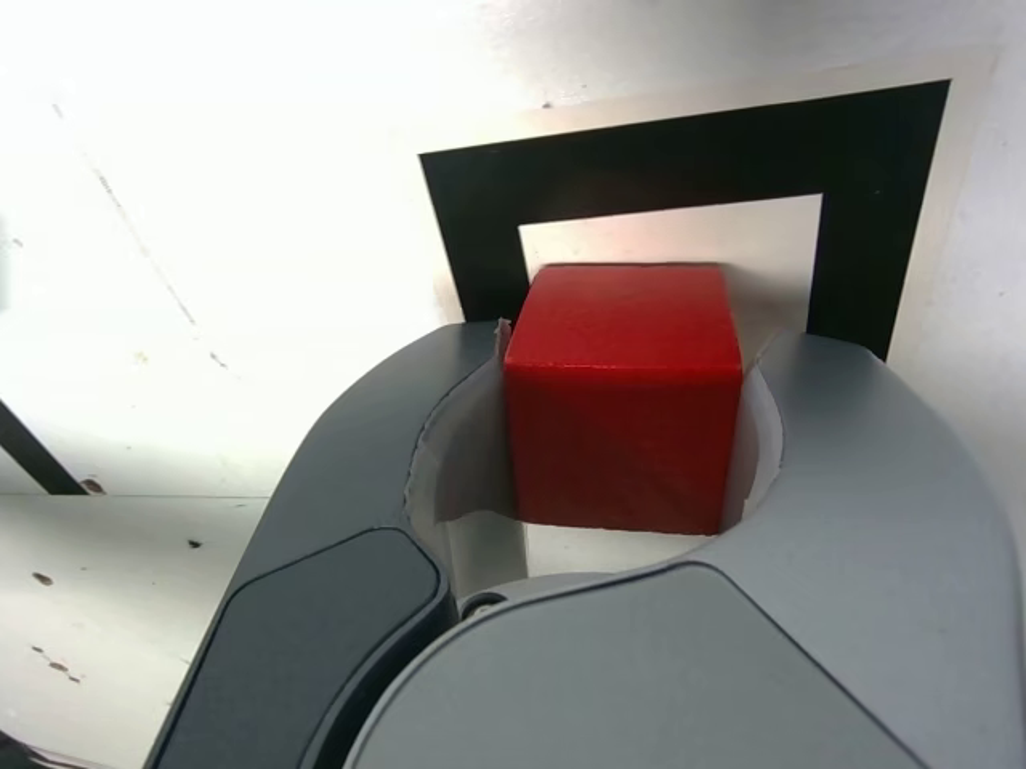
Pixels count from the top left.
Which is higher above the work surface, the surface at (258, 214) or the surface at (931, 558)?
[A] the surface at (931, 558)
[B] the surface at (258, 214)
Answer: A
